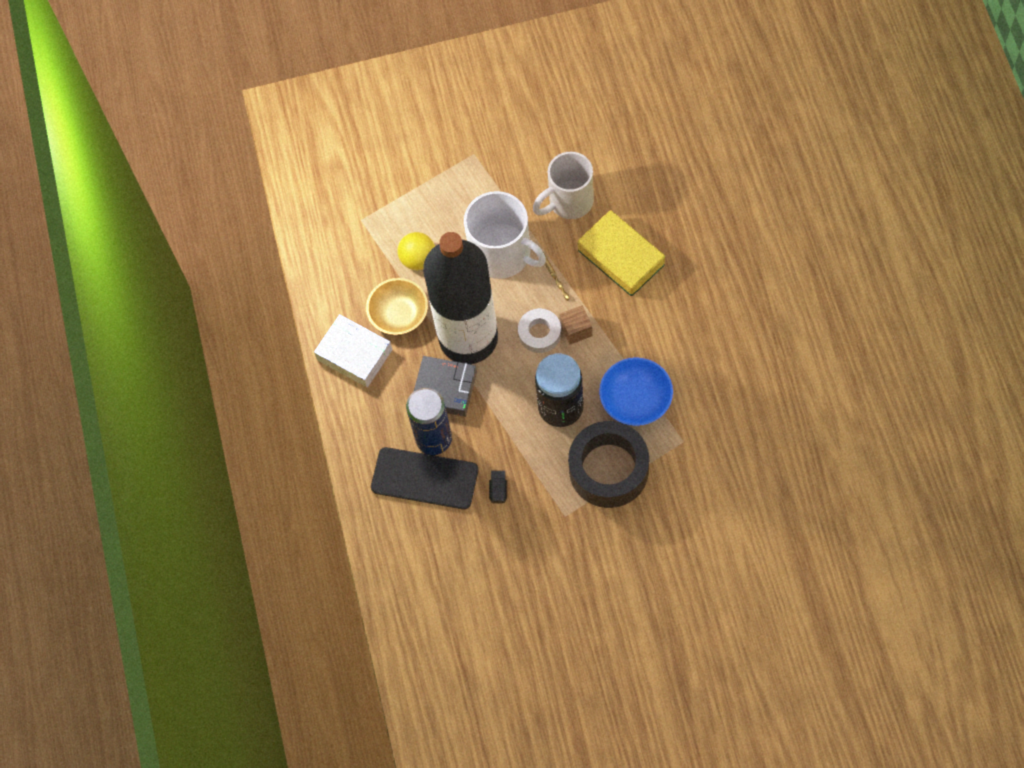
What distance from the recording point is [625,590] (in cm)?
260.3

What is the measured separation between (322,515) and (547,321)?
0.772m

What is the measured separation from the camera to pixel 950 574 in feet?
8.487

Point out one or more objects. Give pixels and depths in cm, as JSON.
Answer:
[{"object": "bowl", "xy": [636, 391], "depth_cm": 270.9}, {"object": "plug", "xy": [498, 487], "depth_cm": 265.2}]

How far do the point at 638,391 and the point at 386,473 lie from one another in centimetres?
38.1

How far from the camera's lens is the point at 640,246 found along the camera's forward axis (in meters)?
2.766

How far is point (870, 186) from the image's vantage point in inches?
110.99

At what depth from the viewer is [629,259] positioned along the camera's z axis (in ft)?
9.053

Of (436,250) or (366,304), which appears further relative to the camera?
(366,304)

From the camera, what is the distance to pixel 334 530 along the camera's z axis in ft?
10.876

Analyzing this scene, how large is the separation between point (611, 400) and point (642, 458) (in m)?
0.119

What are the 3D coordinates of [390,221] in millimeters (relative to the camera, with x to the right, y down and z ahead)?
(-183, -245, 2839)

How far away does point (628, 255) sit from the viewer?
9.061 ft

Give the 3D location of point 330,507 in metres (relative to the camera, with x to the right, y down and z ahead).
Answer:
(-0.321, 0.219, 3.332)

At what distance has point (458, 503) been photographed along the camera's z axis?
2655 millimetres

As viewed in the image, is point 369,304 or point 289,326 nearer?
point 369,304

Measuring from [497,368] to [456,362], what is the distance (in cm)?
6.3

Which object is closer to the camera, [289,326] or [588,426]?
[588,426]
